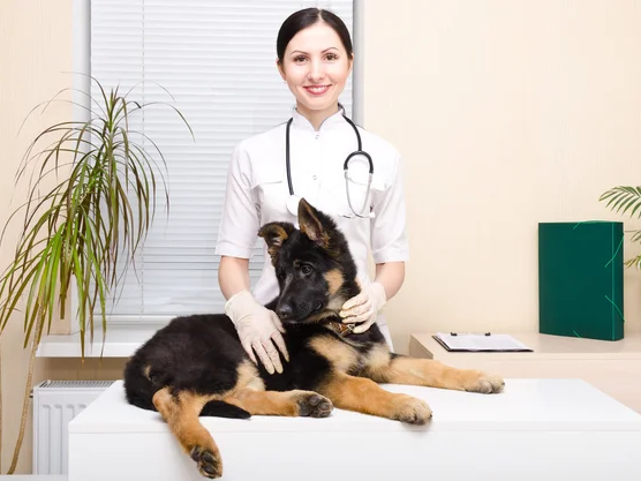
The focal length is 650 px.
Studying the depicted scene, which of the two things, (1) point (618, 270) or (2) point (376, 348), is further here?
(1) point (618, 270)

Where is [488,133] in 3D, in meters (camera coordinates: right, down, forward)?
(0.77, -0.50, 2.98)

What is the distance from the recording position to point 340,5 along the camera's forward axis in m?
3.05

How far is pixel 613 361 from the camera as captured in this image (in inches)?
95.7

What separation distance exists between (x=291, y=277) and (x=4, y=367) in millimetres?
2134

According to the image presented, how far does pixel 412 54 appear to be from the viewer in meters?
2.97

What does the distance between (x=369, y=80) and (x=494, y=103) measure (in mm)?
585

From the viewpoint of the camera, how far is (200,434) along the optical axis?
1.13 m

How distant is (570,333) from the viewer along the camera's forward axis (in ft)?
9.12

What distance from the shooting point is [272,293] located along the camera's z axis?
1847mm

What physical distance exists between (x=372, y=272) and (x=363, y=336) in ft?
4.38

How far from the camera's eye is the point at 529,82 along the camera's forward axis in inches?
117

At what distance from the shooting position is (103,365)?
2998 millimetres

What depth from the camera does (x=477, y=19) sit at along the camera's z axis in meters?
2.97

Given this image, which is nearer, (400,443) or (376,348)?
(400,443)

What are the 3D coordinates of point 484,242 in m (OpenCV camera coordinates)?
(0.76, 0.01, 3.00)

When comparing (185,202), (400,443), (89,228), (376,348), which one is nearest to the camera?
(400,443)

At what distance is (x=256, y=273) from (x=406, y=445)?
1.99m

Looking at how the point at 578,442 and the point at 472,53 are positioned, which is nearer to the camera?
the point at 578,442

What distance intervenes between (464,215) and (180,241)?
134 cm

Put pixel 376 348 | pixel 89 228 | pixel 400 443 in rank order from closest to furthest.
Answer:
pixel 400 443 < pixel 376 348 < pixel 89 228

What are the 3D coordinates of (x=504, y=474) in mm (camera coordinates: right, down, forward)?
(339, 431, 1189)

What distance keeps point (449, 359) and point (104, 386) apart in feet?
4.98
